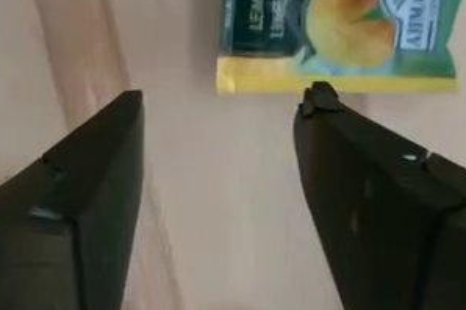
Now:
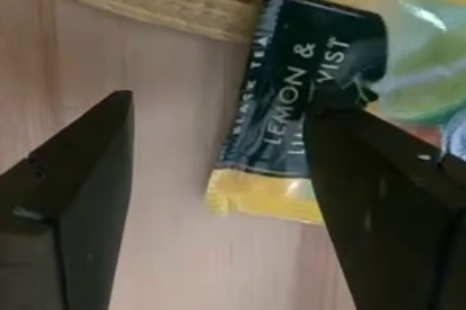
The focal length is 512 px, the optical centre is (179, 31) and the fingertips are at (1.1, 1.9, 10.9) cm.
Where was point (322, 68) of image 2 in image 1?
out of view
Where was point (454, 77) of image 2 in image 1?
out of view
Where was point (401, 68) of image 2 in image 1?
out of view
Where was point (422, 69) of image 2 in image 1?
out of view
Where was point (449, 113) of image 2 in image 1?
out of view
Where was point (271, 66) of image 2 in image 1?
out of view
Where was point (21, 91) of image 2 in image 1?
[89, 30]
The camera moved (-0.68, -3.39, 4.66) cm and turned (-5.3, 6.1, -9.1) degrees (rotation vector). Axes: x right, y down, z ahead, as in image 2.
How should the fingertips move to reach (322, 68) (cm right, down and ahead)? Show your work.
In image 1: out of view, so can't triangulate
Estimated depth: about 10.5 cm
Right of the camera = (x - centre x) * depth / focal length = (322 - 179) * 10.5 / 512 = 2.9 cm
Down from the camera = (y - centre y) * depth / focal length = (68 - 31) * 10.5 / 512 = 0.8 cm
Offset = (right, down, depth) - fingertips = (2.9, 0.8, 10.5) - (1.1, 1.9, 10.9) = (1.8, -1.1, -0.4) cm
Is that point where the fingertips would close? maybe
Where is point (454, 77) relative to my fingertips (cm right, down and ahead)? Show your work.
In image 1: out of view, so can't triangulate
Estimated depth: about 10.5 cm
Right of the camera = (x - centre x) * depth / focal length = (454 - 179) * 10.5 / 512 = 5.6 cm
Down from the camera = (y - centre y) * depth / focal length = (77 - 31) * 10.5 / 512 = 0.9 cm
Offset = (right, down, depth) - fingertips = (5.6, 0.9, 10.5) - (1.1, 1.9, 10.9) = (4.5, -1.0, -0.4) cm
Is that point where the fingertips would close? maybe
